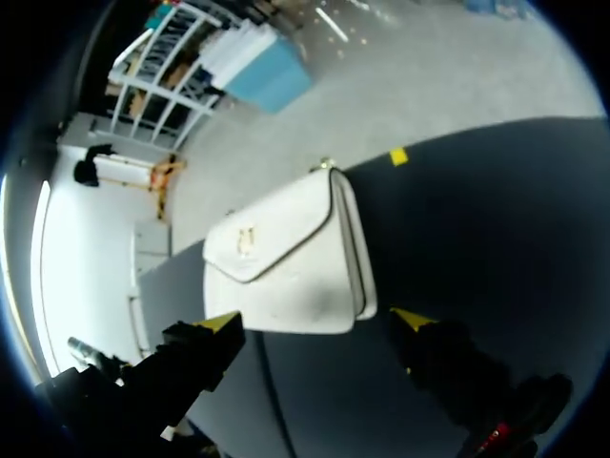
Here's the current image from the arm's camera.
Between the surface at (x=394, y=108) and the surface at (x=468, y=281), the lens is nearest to the surface at (x=468, y=281).
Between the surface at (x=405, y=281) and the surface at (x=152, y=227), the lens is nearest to the surface at (x=405, y=281).
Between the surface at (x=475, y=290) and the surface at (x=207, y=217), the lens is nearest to the surface at (x=475, y=290).
